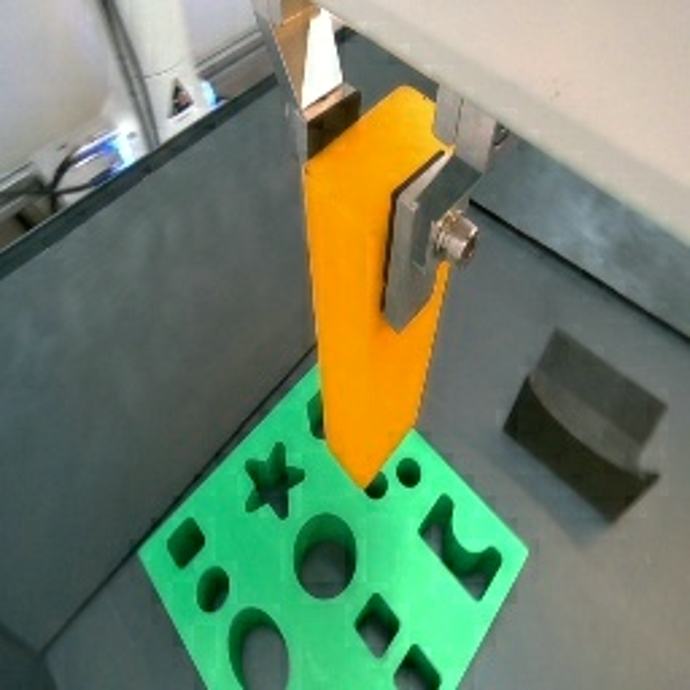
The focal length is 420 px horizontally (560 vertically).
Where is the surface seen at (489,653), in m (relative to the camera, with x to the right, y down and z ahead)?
(0.128, 0.193, 0.352)

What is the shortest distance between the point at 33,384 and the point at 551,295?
1.859 ft

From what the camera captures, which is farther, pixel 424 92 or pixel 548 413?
pixel 424 92

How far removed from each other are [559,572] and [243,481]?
293 mm

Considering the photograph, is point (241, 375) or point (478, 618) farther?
point (241, 375)

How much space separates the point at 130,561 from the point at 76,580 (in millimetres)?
44

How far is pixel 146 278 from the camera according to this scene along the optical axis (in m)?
0.40

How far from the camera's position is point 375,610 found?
354mm

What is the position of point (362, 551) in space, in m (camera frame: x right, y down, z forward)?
(0.021, 0.125, 0.345)

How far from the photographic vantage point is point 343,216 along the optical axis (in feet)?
0.39

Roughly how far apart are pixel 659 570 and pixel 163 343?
0.49m

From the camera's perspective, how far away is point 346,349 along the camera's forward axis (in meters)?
0.16

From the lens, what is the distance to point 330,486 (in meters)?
0.37

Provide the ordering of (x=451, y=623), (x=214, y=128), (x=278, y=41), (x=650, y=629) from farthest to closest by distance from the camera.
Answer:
(x=214, y=128)
(x=650, y=629)
(x=451, y=623)
(x=278, y=41)

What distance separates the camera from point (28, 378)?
1.128 feet

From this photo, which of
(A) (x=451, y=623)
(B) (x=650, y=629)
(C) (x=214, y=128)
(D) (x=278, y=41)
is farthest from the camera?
(C) (x=214, y=128)

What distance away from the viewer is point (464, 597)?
0.33 m

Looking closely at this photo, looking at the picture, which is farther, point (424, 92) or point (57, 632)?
point (424, 92)

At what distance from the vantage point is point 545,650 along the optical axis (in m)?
0.35

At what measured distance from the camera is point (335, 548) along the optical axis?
0.39m

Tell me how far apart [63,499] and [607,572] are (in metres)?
0.49

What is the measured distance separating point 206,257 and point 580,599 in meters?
0.42

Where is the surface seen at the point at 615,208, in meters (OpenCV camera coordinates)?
(0.354, -0.132, 0.530)
